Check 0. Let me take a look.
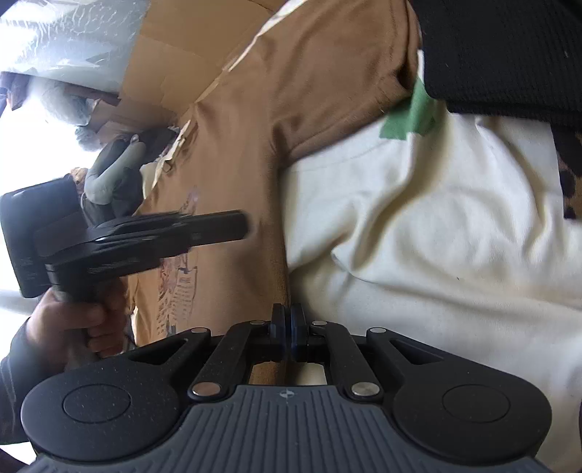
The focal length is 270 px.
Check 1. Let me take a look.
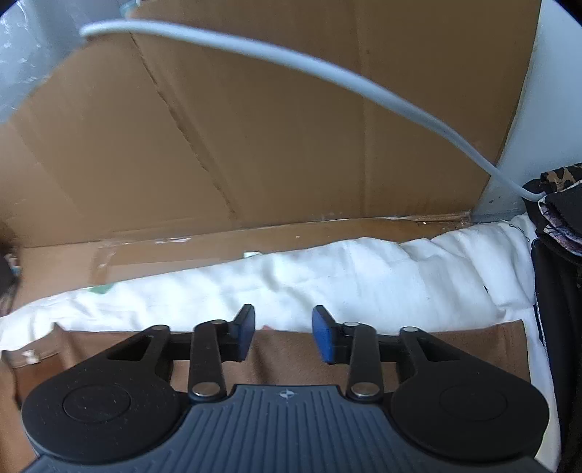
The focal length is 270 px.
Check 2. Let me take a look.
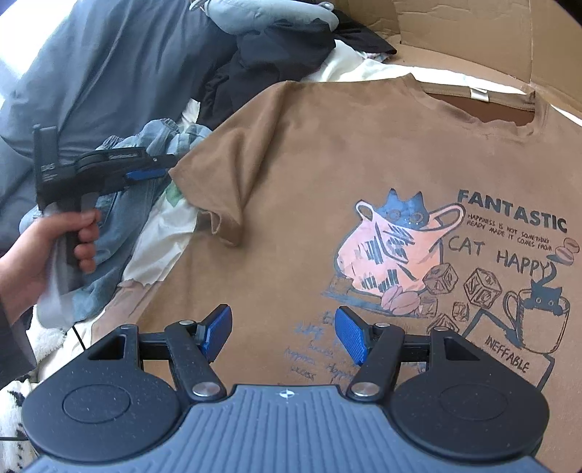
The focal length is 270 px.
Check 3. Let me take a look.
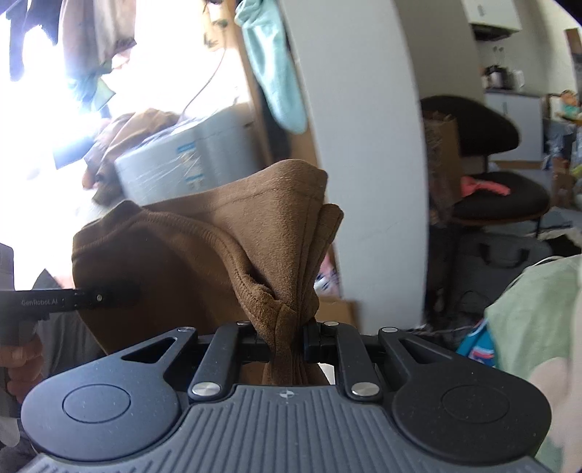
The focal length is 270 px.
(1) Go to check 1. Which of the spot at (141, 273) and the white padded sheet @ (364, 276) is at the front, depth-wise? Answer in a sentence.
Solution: The white padded sheet @ (364, 276) is closer to the camera.
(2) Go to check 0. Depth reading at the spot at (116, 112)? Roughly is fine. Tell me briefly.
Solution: Estimated at 66 cm.
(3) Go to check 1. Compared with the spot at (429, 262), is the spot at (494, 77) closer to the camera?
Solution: yes
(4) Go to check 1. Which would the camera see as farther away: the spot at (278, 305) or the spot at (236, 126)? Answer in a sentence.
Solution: The spot at (278, 305) is the more distant one.
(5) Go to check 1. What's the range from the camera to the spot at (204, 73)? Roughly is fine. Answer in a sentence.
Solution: That's 13 cm.
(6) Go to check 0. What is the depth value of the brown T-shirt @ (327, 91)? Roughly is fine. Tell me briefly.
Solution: 18 cm, roughly.
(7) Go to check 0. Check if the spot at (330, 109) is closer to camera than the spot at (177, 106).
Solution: yes
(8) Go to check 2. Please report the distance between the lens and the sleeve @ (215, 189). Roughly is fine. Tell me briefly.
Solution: Estimated at 32 cm.
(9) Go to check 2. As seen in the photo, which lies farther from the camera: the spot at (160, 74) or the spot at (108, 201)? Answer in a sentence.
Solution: That would be the spot at (160, 74).
